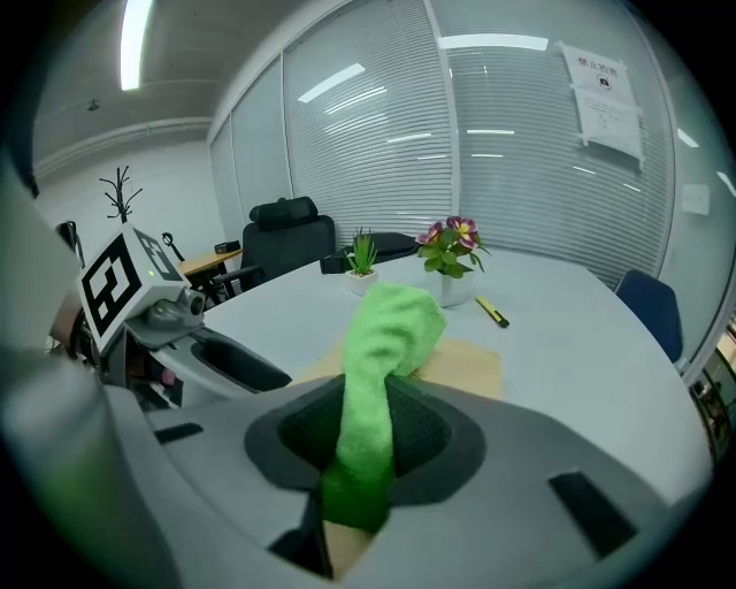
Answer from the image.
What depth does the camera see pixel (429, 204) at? Somewhere near 70.1 centimetres.
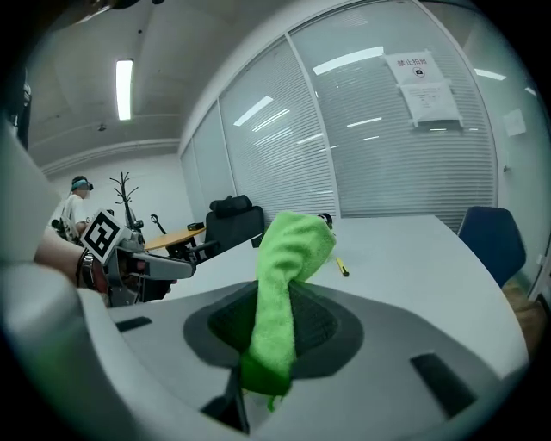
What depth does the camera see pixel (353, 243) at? Somewhere near 45.6 centimetres.
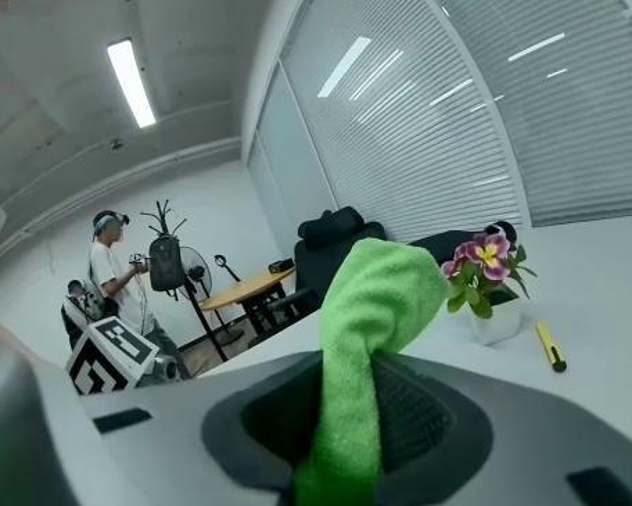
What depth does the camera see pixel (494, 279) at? Somewhere near 17.7 centimetres.
